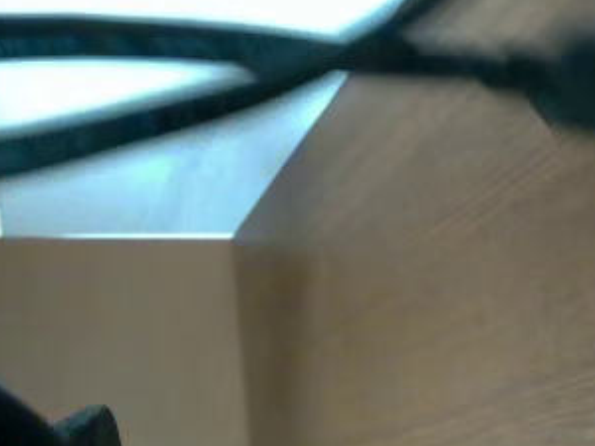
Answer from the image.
point <357, 141> camera distance = 70.6 cm
point <568, 363>/point <334, 141> farther from lens = point <334, 141>
point <441, 24>/point <356, 427> closer to camera = point <441, 24>
farther-by point <326, 306> vs point <98, 4> = 16.8 cm
point <357, 141>–point <326, 306> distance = 20.2 cm
direct distance point <98, 4>–point <334, 141> = 29.0 cm
